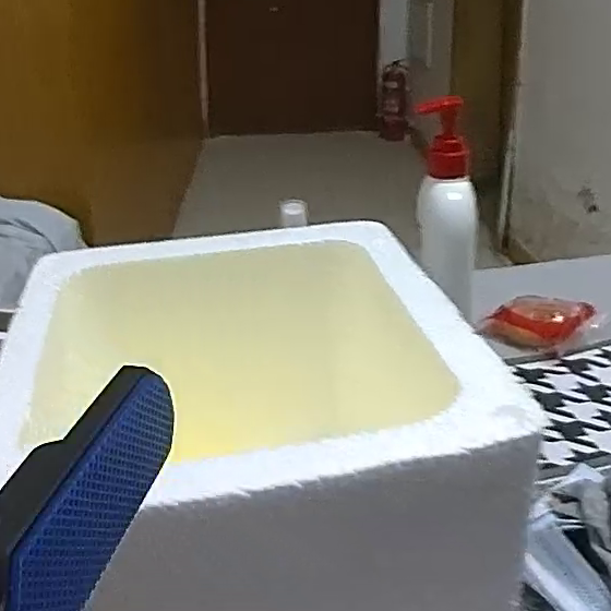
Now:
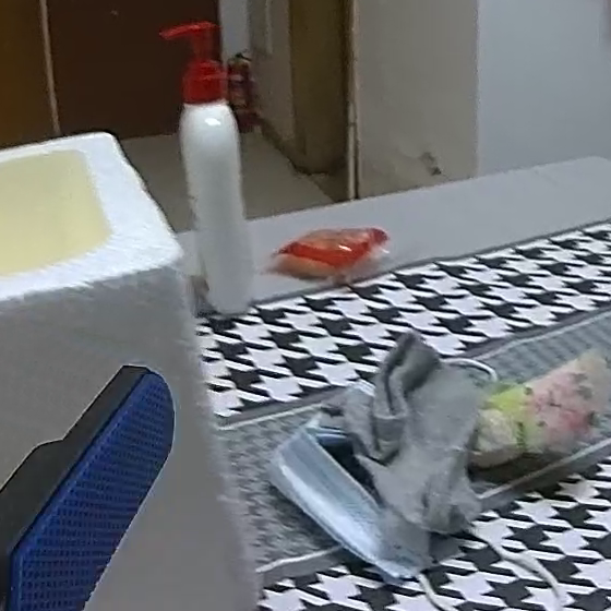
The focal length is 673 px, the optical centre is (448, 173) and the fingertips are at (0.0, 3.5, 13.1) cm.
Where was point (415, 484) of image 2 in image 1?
out of view
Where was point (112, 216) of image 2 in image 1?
[455, 356]
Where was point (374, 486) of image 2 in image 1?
[610, 576]
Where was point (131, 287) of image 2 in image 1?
[503, 452]
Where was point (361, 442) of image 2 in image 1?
[599, 534]
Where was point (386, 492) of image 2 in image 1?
out of view
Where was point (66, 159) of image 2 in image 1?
[346, 253]
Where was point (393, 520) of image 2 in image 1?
out of view
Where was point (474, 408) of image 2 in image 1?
out of view
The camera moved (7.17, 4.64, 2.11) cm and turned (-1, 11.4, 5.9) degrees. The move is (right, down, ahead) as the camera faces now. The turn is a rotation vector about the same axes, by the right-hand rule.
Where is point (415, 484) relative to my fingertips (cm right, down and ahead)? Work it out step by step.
Match in image 1: out of view, so can't triangulate
Estimated depth ≈ 26.0 cm
Right of the camera ≈ -1.4 cm
Down from the camera ≈ 13.0 cm
From the fingertips = (right, down, depth) - fingertips = (-1.4, 13.0, 26.0) - (0.0, 3.5, 13.1) = (-1.4, 9.5, 12.9) cm
Would the fingertips close on that exact spot? no
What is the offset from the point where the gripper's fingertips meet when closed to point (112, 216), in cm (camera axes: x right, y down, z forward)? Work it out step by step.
Match in image 1: (455, 356)
Lens distortion: too large to triangulate
Estimated depth ≈ 19.8 cm
Right of the camera ≈ -10.8 cm
Down from the camera ≈ 1.4 cm
From the fingertips = (right, down, depth) - fingertips = (-10.8, 1.4, 19.8) - (0.0, 3.5, 13.1) = (-10.8, -2.1, 6.7) cm
Would the fingertips close on that exact spot? no
